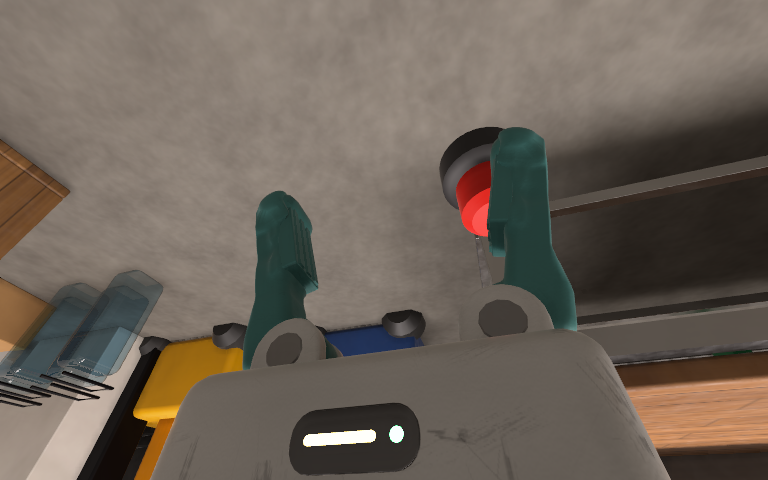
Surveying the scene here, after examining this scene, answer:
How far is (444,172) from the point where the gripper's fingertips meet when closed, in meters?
0.125

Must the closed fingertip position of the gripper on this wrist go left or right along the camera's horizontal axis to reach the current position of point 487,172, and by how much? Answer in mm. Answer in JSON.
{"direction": "right", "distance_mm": 66}

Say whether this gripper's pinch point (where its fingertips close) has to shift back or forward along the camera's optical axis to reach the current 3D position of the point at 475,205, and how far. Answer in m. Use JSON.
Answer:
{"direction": "forward", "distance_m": 0.084}

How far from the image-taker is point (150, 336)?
8.176ft

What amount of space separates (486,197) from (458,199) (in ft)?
0.093

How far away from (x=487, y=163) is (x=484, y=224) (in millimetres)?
42

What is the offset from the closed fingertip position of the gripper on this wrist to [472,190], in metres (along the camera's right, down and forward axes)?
(0.056, -0.011, 0.086)

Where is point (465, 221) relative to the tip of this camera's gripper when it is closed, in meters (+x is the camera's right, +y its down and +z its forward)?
(0.054, 0.009, 0.097)

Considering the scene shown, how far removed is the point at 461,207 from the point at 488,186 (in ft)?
0.081

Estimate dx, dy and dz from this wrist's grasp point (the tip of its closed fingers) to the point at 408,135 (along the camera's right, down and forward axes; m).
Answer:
(0.090, -0.376, 1.072)

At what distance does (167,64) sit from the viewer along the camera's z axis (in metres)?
1.008

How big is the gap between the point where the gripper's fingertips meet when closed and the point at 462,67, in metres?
1.072

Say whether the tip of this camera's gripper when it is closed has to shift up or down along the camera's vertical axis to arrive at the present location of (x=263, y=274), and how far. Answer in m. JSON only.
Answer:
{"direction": "down", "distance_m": 0.032}

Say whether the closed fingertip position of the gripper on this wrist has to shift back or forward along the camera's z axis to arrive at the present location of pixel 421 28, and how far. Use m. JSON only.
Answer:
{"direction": "forward", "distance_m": 0.813}

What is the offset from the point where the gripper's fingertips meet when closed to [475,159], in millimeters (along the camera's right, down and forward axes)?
(61, -34, 97)

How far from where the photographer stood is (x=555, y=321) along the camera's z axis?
0.205 ft

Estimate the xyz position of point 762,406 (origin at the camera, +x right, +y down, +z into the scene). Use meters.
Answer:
(0.940, 0.414, 0.778)

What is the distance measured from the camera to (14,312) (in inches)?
76.11

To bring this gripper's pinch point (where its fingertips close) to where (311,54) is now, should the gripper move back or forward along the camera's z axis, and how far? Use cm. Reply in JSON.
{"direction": "forward", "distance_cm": 86.5}

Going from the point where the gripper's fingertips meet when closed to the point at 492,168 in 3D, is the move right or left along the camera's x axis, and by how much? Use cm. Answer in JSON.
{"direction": "right", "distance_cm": 3.4}
